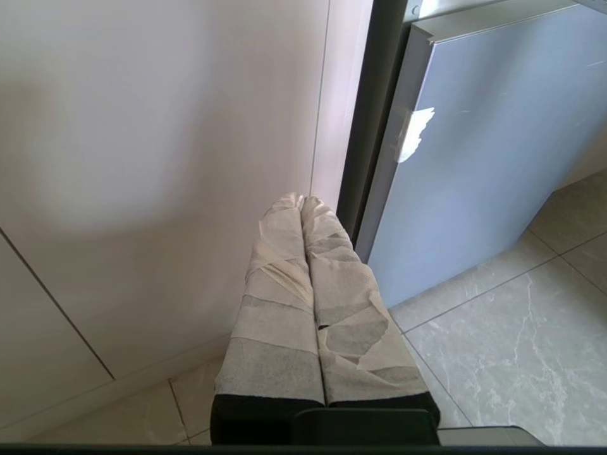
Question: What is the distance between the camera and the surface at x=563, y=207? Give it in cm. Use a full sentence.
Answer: The surface at x=563, y=207 is at a depth of 142.4 centimetres.

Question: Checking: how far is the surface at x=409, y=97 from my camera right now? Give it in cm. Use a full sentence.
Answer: Relative to the camera, the surface at x=409, y=97 sits at a depth of 57.0 centimetres.

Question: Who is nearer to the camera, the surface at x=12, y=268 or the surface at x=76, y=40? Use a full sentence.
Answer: In the comparison between the surface at x=12, y=268 and the surface at x=76, y=40, the closer to the camera is the surface at x=76, y=40.

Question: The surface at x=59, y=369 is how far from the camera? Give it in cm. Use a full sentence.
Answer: The estimated depth of the surface at x=59, y=369 from the camera is 64.7 centimetres.

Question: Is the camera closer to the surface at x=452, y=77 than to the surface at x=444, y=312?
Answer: Yes.

